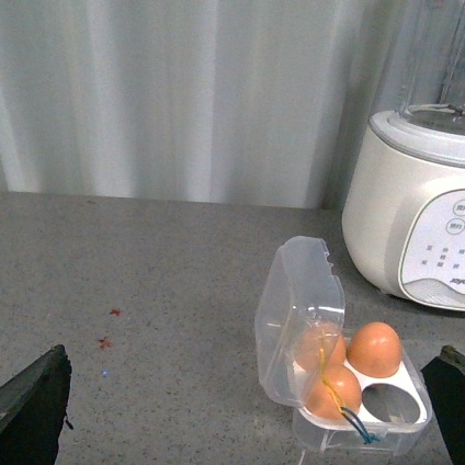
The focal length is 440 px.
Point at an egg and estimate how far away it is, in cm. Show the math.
Position in the image: (374, 353)
Opposite edges: (357, 332), (396, 371)
Apparent span = √((396 - 357)² + (371 - 332)²) = 55 px
True span ≈ 4.1 cm
Depth = focal length · true span / apparent span = 440 · 4.1 / 55 = 32.8 cm
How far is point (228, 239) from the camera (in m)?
0.602
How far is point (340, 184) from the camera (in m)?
0.691
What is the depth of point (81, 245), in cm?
56.8
